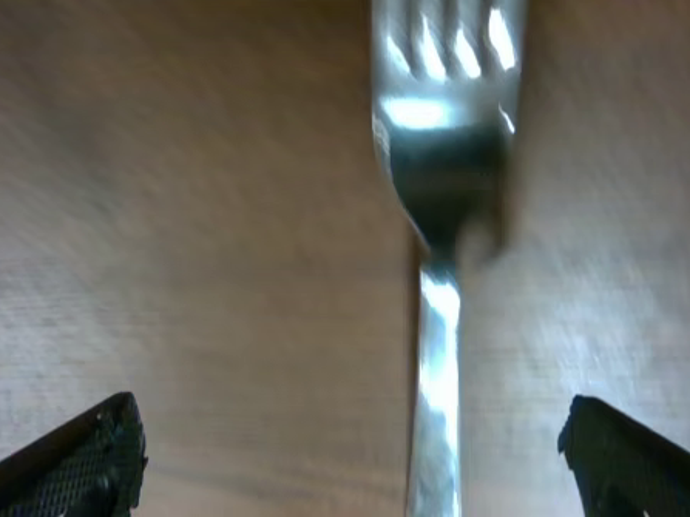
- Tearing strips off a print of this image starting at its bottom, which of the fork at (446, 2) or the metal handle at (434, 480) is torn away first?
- The metal handle
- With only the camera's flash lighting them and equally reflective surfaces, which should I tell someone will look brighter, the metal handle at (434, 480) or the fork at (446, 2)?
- The fork
